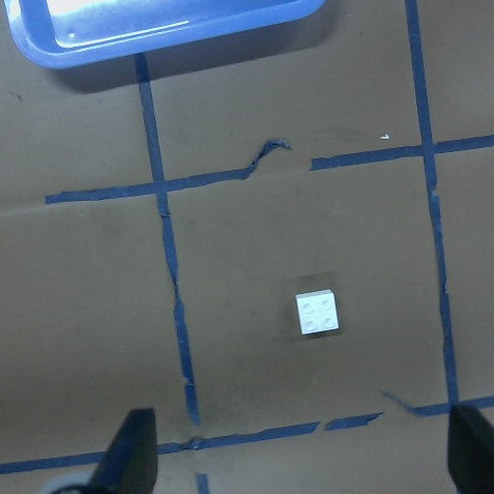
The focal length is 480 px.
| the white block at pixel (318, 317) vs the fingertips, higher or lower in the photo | higher |
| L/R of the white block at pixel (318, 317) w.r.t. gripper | right |
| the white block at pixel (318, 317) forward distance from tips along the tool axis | 25 centimeters |
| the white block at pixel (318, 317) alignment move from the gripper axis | 3 centimeters to the right / 3 centimeters down |
